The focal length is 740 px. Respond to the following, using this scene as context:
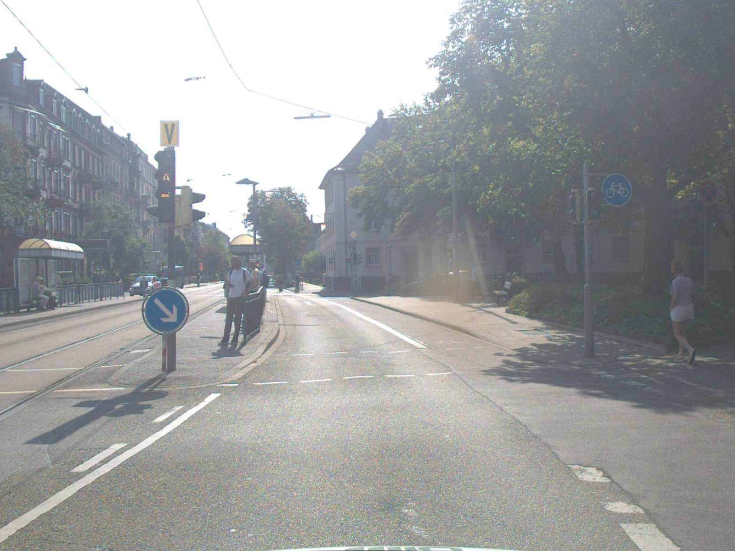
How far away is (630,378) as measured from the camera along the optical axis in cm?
1064

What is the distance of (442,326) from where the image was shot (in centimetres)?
2200

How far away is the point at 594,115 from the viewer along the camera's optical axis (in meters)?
17.9

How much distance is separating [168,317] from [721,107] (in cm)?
1612

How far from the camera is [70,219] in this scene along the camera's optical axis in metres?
75.0

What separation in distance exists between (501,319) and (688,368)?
10.6 meters

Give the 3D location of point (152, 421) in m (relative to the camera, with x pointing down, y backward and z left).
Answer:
(1.47, -7.84, 2.27)

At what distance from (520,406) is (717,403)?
7.57 ft

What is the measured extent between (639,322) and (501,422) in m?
9.73

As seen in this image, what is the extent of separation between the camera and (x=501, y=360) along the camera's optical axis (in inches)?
532

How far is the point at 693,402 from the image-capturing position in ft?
28.5

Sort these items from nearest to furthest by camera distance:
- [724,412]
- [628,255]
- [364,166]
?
[724,412] → [628,255] → [364,166]

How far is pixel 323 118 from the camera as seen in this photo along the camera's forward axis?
33.5 meters

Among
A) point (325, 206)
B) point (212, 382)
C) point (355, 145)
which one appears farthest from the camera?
point (325, 206)

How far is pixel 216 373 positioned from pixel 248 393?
1.79 m

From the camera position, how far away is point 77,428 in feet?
24.6

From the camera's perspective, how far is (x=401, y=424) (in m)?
7.57

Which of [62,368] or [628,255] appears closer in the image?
[62,368]

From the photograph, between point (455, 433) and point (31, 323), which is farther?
point (31, 323)

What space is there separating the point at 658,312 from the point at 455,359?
218 inches

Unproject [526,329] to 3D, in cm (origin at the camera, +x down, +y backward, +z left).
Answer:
(137, -1982, -423)

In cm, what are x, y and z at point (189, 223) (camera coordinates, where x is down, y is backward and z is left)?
(-78, -1163, 280)

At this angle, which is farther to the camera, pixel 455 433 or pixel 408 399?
pixel 408 399
